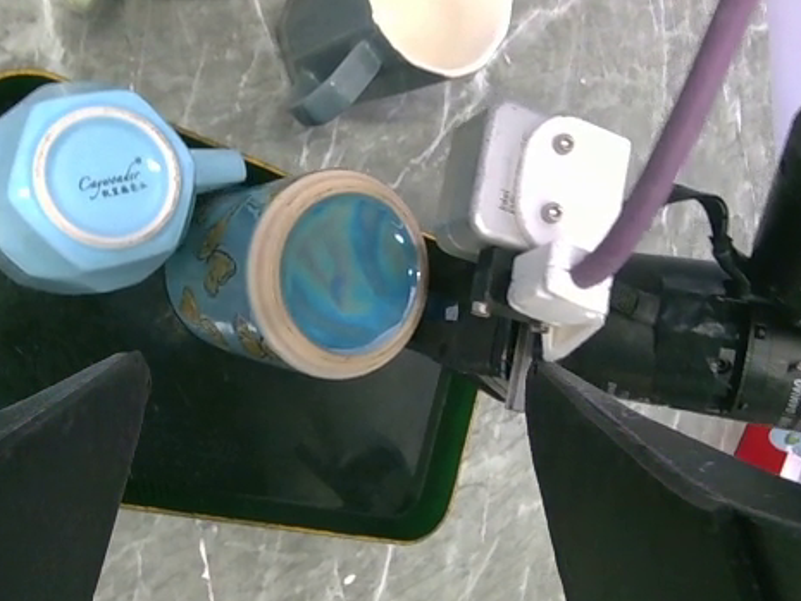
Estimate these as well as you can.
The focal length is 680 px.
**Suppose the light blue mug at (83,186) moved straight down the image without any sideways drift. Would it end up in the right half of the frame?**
no

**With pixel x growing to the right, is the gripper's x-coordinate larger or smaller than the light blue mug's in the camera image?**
larger

